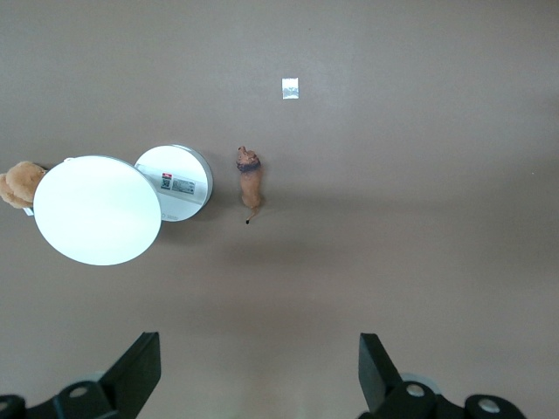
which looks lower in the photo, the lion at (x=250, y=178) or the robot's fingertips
the robot's fingertips
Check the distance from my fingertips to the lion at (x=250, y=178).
346 mm
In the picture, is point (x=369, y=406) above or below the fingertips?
below
